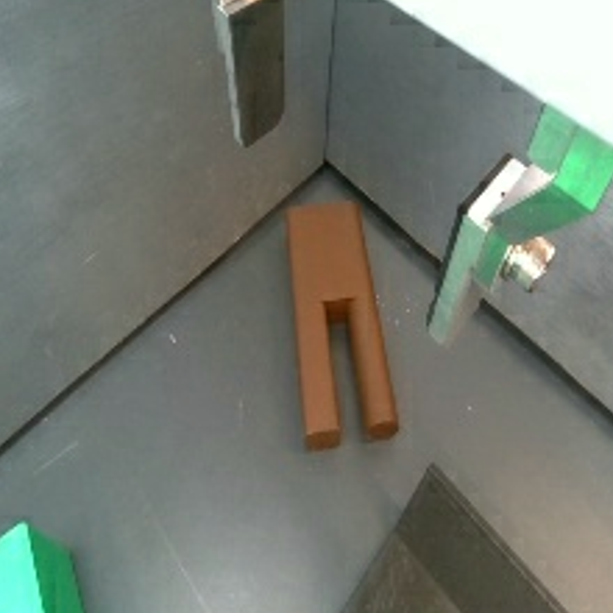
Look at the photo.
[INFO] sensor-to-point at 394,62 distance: 37.2 centimeters
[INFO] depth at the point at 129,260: 32.5 centimeters
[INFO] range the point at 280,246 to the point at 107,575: 21.6 centimeters
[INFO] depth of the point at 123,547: 27.0 centimeters
